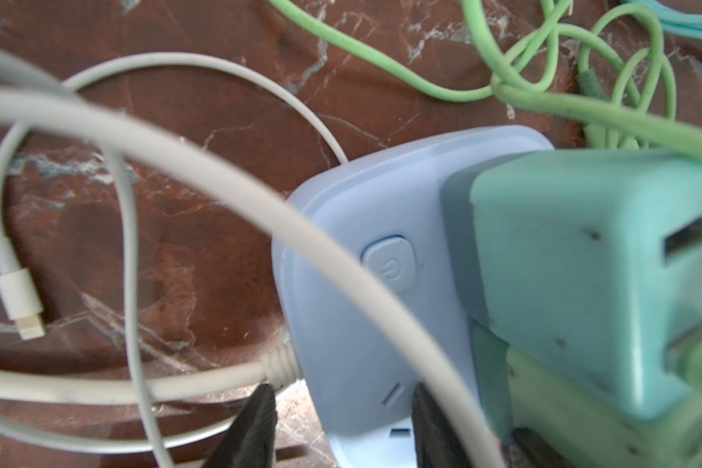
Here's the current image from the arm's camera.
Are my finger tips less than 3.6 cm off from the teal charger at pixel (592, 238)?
No
